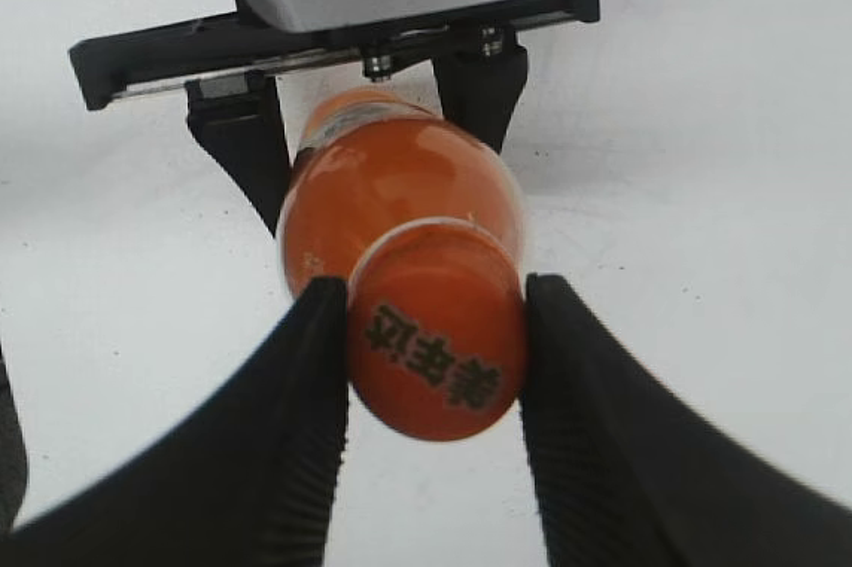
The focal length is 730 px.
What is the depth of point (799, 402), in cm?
40.4
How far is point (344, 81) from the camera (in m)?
0.332
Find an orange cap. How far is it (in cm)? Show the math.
Position in the image: (437, 350)
Edges: (437, 219), (437, 439)
Size in the image = 439 − 219 = 220 px
Actual size ≈ 3.4 cm
Depth = focal length × actual size ÷ size in the image = 730 × 3.4 ÷ 220 = 11.3 cm
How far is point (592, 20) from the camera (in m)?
0.237
